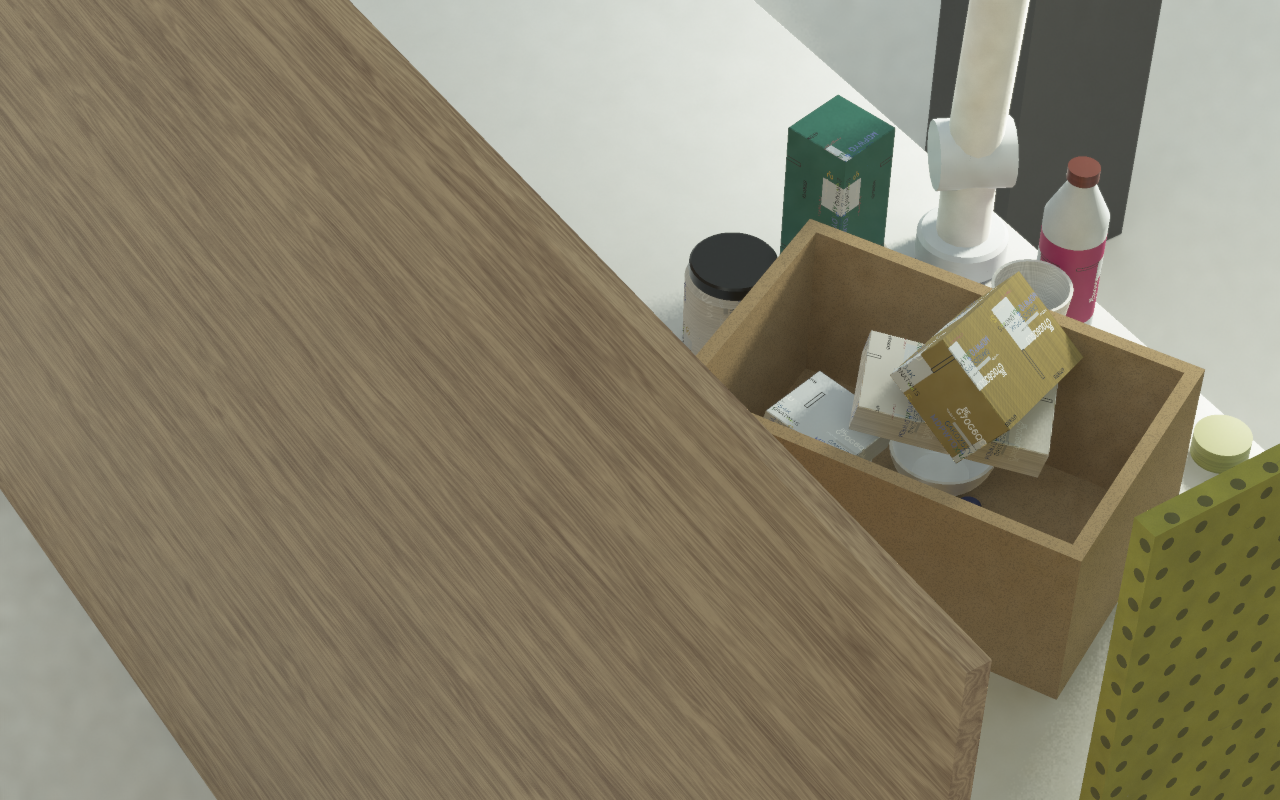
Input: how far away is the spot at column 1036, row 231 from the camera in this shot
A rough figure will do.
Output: Approx. 4.2 m
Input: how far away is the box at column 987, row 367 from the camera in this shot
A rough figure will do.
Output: Approx. 2.4 m
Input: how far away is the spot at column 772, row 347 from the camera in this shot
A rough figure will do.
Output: Approx. 2.6 m
